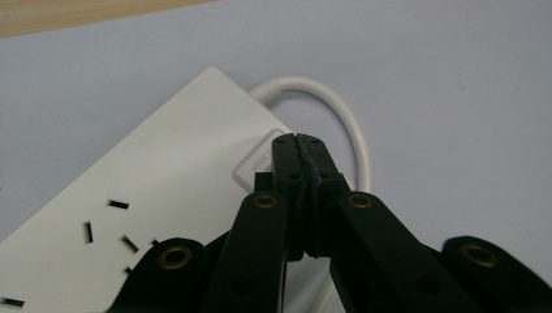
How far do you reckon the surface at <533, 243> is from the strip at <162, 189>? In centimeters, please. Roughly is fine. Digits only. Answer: 18
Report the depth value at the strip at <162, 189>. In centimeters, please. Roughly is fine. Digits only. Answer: 11
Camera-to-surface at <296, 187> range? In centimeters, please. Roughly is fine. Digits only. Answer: 8
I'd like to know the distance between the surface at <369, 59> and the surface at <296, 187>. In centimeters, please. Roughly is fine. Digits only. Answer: 12
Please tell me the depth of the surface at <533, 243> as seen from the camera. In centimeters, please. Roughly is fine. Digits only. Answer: 14
